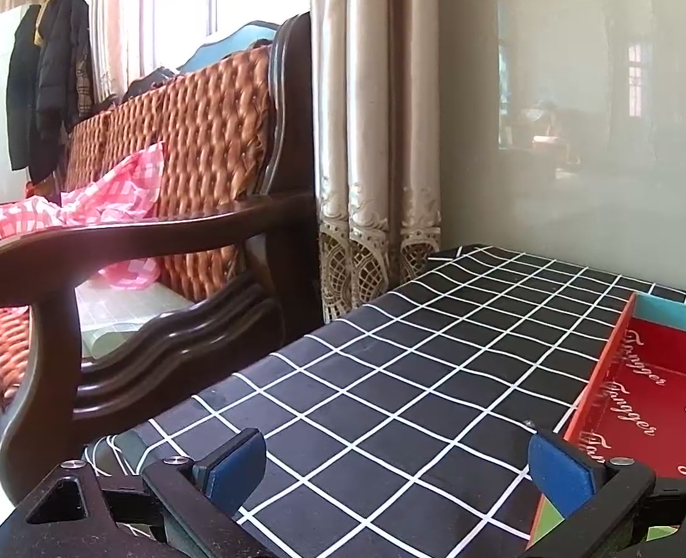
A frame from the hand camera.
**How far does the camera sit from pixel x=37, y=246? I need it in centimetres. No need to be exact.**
44cm

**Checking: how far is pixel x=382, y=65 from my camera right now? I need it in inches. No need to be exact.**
22in

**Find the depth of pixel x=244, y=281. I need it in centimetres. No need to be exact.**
76cm

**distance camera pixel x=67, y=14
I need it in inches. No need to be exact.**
61in

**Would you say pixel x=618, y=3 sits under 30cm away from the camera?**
no

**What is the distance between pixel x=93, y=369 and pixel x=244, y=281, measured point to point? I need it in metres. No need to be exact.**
0.29m

